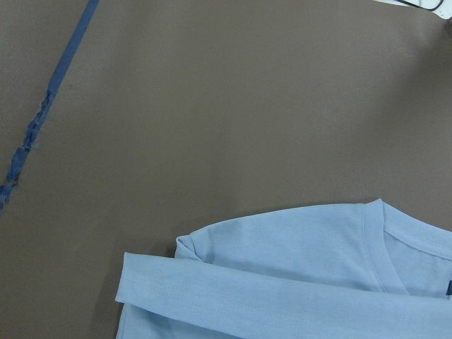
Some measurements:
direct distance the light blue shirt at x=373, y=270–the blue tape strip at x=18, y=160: 0.295 metres
